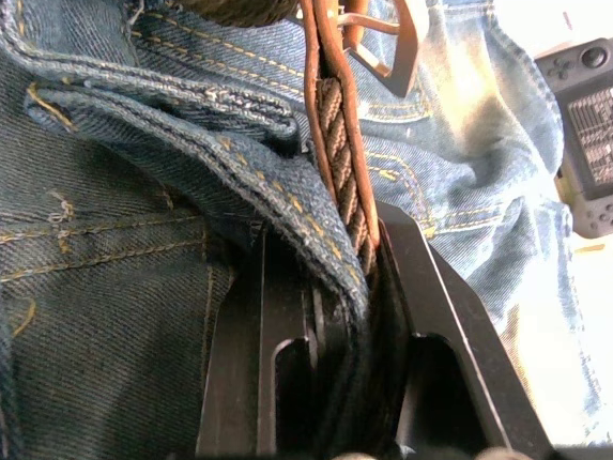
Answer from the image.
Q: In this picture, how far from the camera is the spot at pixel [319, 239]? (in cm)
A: 6.4 cm
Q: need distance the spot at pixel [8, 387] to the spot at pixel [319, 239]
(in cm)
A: 6.5 cm
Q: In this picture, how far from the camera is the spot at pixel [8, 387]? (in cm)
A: 7.6 cm
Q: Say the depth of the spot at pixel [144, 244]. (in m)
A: 0.099 m
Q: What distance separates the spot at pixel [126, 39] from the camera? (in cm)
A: 10.0 cm
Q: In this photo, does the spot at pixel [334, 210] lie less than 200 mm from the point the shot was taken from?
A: yes
